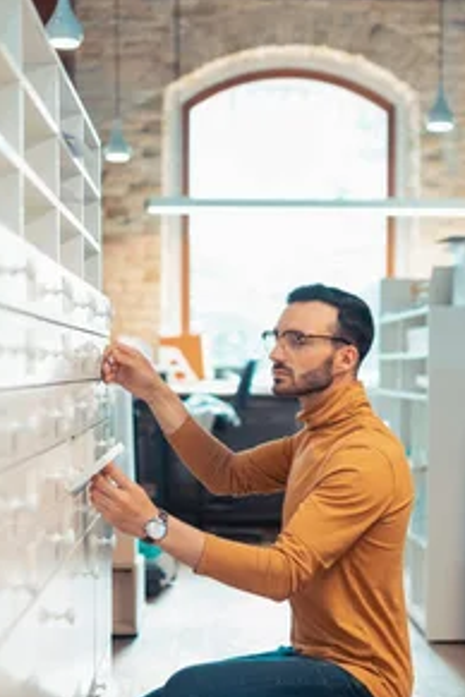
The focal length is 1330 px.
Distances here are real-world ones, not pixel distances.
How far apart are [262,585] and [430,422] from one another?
9.28ft

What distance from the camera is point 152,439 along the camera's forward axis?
8837mm

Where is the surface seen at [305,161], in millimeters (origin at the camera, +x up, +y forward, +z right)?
(1443, 10325, 568)

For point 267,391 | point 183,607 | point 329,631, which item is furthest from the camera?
point 267,391

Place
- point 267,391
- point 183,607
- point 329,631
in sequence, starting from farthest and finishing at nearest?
1. point 267,391
2. point 183,607
3. point 329,631

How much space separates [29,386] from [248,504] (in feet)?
23.1

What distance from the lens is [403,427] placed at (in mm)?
6379

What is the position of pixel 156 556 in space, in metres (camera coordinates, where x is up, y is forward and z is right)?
(-1.08, 6.84, -0.39)

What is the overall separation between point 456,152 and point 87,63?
9.24 feet

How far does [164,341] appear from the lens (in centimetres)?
962

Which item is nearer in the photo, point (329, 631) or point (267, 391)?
point (329, 631)

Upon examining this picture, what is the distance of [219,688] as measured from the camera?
2.91 m

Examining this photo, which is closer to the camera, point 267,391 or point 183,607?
point 183,607

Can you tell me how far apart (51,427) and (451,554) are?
11.2 feet

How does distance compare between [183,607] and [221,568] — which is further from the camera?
[183,607]

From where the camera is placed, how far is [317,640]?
3.04 metres

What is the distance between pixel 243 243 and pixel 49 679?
8.28 meters

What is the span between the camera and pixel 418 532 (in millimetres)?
5793

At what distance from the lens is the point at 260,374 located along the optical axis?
981cm

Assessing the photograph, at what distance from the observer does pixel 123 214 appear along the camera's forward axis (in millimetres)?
9828

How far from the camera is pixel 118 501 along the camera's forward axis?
2.61 metres

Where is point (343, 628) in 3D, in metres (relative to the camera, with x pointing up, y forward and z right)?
(-0.64, 2.98, 0.25)

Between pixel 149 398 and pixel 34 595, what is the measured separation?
117cm
